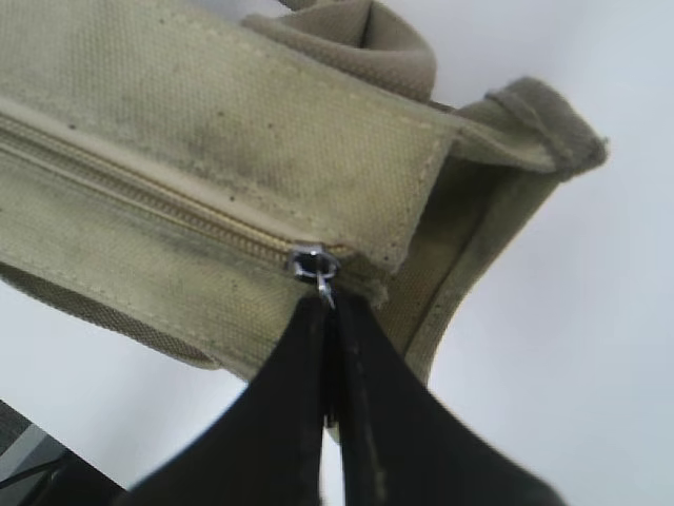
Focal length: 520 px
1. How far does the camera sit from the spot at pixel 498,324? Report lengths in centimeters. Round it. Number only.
29
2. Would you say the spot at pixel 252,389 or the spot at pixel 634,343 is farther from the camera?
spot at pixel 634,343
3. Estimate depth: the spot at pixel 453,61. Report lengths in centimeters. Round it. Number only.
27
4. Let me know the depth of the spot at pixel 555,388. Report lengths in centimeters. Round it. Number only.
29
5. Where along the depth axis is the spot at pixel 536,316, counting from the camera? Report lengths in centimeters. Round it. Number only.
29
